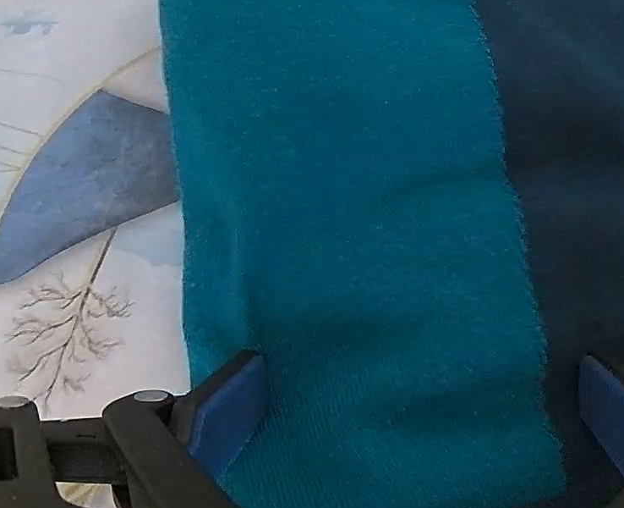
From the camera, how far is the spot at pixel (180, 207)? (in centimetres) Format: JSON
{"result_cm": 18.7}

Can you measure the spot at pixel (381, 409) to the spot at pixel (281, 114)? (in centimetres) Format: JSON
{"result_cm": 8.2}

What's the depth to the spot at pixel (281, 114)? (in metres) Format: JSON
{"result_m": 0.171}

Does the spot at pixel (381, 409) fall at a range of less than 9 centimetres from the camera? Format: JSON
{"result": false}

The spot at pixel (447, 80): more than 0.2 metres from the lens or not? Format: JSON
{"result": false}

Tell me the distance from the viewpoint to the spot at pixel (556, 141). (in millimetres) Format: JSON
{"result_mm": 168}

